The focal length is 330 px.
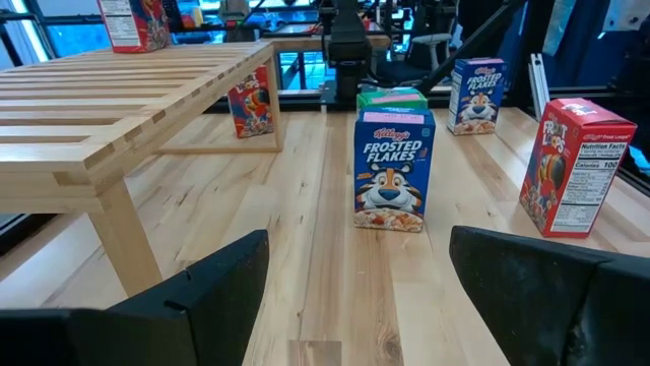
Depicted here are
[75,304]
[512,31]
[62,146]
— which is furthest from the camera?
[512,31]

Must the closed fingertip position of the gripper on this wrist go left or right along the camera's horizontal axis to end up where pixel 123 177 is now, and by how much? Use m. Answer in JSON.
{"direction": "left", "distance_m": 0.116}

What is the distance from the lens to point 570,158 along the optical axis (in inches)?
12.12

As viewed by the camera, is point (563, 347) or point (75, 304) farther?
point (75, 304)

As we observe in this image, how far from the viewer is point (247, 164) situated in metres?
0.53

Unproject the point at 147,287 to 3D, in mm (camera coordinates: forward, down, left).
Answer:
(192, 60, 106)

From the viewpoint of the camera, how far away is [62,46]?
3232 millimetres

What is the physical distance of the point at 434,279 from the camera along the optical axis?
306 mm

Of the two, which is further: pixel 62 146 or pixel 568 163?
pixel 568 163

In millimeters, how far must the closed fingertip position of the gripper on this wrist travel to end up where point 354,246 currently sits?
246

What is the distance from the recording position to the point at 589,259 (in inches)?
2.40

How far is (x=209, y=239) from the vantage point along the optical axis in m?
0.37

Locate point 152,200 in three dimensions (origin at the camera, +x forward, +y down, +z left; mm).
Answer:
(447, 20, 239)

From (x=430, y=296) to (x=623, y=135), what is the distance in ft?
0.72

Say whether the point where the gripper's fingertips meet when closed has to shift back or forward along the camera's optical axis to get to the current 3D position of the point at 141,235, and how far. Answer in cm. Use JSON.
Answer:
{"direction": "forward", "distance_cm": 7.7}

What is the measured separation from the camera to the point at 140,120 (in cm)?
18.7

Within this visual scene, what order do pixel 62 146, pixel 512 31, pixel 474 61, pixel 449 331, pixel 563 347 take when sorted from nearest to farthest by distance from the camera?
pixel 563 347 < pixel 62 146 < pixel 449 331 < pixel 474 61 < pixel 512 31

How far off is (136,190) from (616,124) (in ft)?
1.85

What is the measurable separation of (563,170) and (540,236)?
77mm

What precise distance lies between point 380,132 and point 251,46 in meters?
0.24

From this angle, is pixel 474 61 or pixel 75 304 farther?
pixel 474 61

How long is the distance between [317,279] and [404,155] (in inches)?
5.78

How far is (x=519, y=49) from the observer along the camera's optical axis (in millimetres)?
704

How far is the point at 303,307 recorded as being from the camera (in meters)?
0.28

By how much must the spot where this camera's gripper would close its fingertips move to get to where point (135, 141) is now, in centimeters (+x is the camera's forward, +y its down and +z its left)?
(6.8, -4.3, 11.5)

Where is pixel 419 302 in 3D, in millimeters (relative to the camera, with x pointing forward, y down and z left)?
(284, 101, -80)

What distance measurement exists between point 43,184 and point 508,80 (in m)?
0.84
